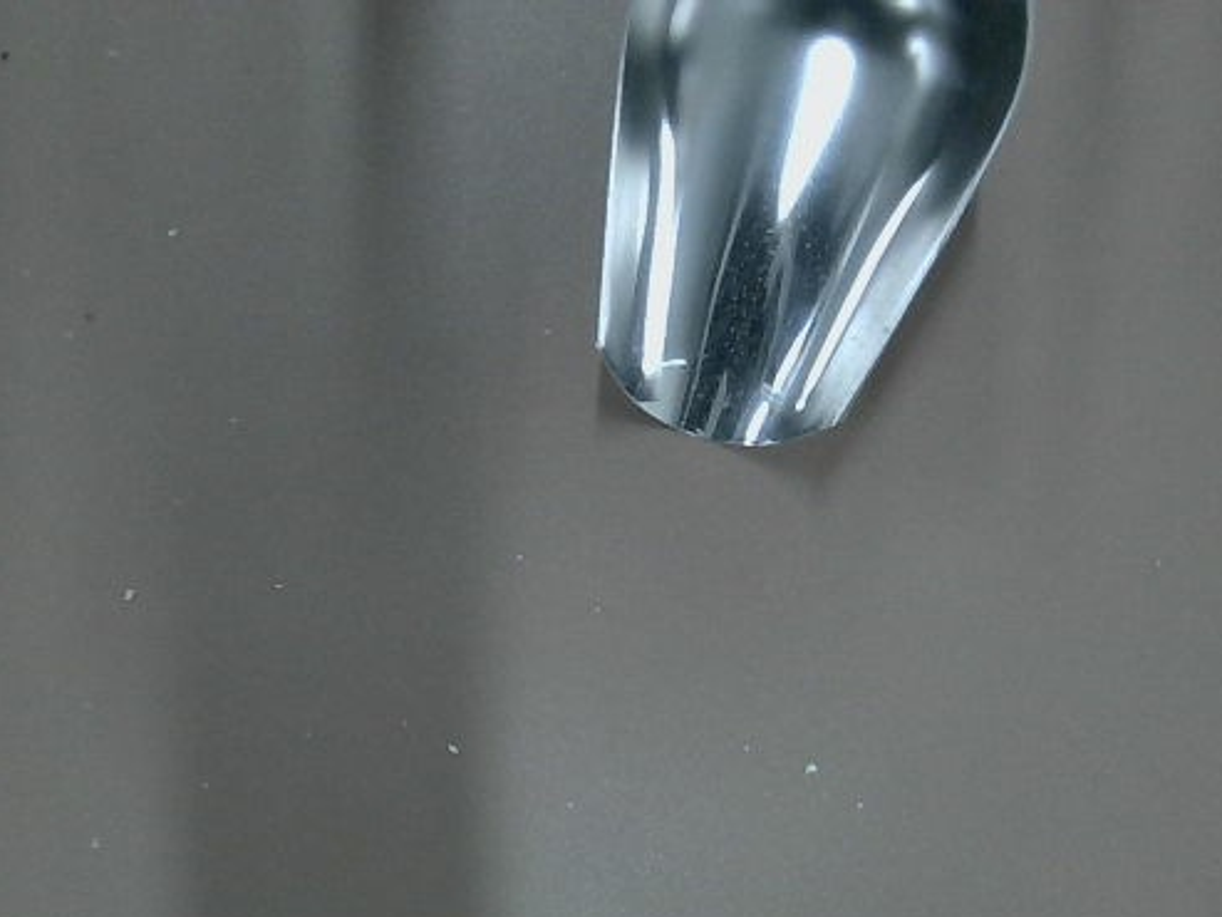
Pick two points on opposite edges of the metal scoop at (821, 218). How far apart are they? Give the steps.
True span ≈ 8.8 cm
Edges: (605, 202), (954, 228)
Span in the image = √((954 − 605)² + (228 − 202)²) = 350 px
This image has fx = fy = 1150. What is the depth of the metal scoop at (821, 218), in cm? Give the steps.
Depth = focal length × true span / span in the image = 1150 × 8.8 / 350 = 28.9 cm
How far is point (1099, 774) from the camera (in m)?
0.33
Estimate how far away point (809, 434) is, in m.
0.32
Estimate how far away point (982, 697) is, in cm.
32.5
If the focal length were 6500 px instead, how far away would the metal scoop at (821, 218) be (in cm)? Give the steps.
Depth = focal length × true span / span in the image = 6500 × 8.8 / 350 = 163.4 cm
